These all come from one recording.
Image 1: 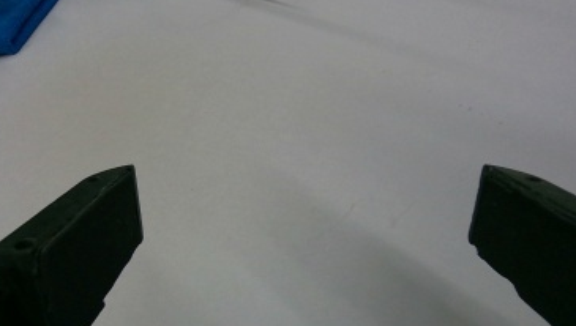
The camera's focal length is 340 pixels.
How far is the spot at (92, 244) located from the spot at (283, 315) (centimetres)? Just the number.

8.8

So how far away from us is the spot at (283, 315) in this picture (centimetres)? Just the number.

13.5

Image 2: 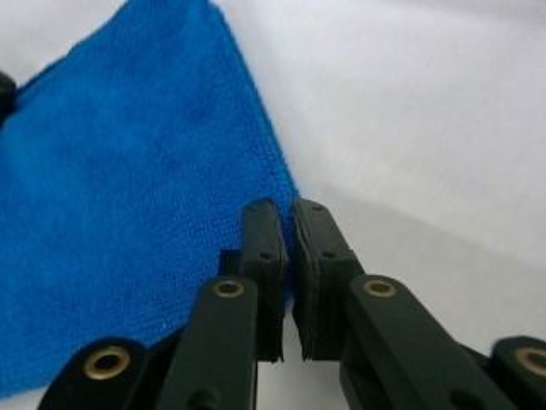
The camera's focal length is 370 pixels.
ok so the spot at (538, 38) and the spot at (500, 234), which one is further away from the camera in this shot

spot at (538, 38)

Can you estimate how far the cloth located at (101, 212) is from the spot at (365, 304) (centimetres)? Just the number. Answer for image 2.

10.9

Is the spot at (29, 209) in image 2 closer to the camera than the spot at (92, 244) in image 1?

No.

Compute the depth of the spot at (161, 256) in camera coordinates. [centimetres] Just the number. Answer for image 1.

15.9

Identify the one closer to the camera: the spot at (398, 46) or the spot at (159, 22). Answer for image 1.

spot at (398, 46)

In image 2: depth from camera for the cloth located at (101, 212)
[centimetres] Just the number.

13.6

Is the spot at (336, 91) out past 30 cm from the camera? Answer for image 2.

No.

